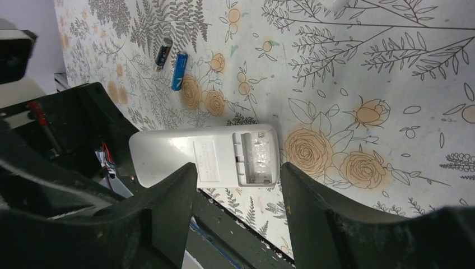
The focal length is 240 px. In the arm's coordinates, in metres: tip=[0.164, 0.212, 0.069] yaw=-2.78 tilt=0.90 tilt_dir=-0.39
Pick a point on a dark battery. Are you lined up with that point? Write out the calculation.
Dark battery: at (165, 49)
Going straight down, the gripper lands at: (293, 141)
Offset right in the picture: about -0.159 m
Offset up in the picture: about 0.075 m
Picture right, in the arm's axes = (cos(yaw), sin(yaw)) = (cos(-2.78), sin(-2.78)) = (-0.935, -0.354)
Picture up, in the arm's axes = (-sin(yaw), cos(yaw)) = (0.354, -0.935)
Move = offset right * picture right + offset up * picture up = -0.159 * (-0.935, -0.354) + 0.075 * (0.354, -0.935) = (0.175, -0.014) m
Goal = tip + move = (0.164, 0.212) + (0.175, -0.014) = (0.339, 0.198) m
Length of the move = sqrt(0.175^2 + (-0.014)^2) = 0.176 m
Lined up (within 0.02 m)? 0.176 >= 0.02, so no
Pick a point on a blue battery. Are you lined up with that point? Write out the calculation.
Blue battery: at (182, 56)
Going straight down, the gripper lands at: (293, 141)
Offset right in the picture: about -0.130 m
Offset up in the picture: about 0.067 m
Picture right, in the arm's axes = (cos(yaw), sin(yaw)) = (cos(-2.78), sin(-2.78)) = (-0.935, -0.354)
Picture up, in the arm's axes = (-sin(yaw), cos(yaw)) = (0.354, -0.935)
Move = offset right * picture right + offset up * picture up = -0.130 * (-0.935, -0.354) + 0.067 * (0.354, -0.935) = (0.145, -0.017) m
Goal = tip + move = (0.164, 0.212) + (0.145, -0.017) = (0.309, 0.195) m
Length of the move = sqrt(0.145^2 + (-0.017)^2) = 0.146 m
Lined up (within 0.02 m)? 0.146 >= 0.02, so no
